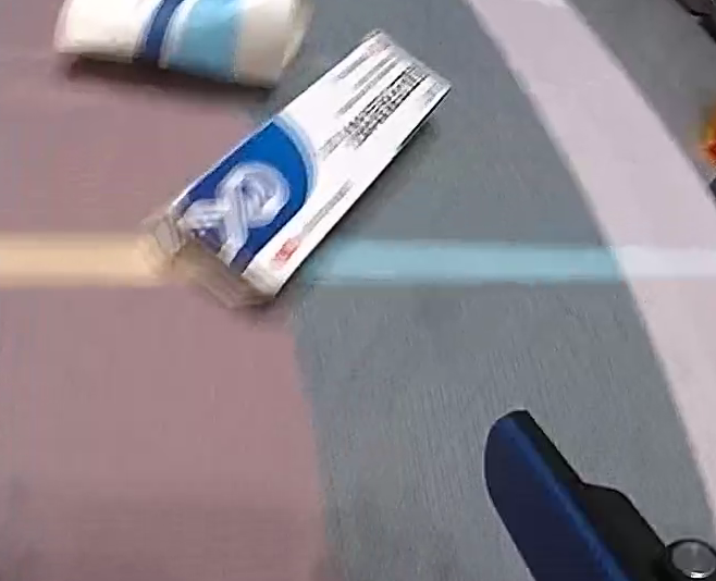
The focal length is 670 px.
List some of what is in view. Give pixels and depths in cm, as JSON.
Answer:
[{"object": "flat blue-and-white box", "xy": [307, 170], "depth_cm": 21.8}, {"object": "tipped white-and-blue paper cup", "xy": [187, 23], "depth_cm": 22.4}]

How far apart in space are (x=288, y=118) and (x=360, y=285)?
0.206 feet

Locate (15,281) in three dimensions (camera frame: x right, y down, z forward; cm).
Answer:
(-10.3, -0.2, 18.4)

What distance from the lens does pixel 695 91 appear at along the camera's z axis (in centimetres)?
143.4

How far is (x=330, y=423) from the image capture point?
197mm

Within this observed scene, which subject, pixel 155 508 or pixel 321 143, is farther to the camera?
pixel 321 143

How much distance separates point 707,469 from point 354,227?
0.575ft

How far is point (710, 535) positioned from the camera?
8.78 inches

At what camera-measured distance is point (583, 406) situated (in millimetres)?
234

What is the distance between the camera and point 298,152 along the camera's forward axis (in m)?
0.220

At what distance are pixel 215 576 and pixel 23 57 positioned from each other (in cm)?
20.9

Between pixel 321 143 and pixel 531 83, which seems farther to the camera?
pixel 531 83

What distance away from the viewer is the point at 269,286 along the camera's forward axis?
7.67 inches

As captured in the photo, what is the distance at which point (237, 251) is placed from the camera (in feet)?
0.634

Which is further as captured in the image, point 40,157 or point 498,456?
point 40,157

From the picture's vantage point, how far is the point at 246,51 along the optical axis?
233mm

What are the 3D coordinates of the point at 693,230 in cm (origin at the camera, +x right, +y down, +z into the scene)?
(18.0, -2.7, 32.3)

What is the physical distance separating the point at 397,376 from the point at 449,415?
2.1 centimetres
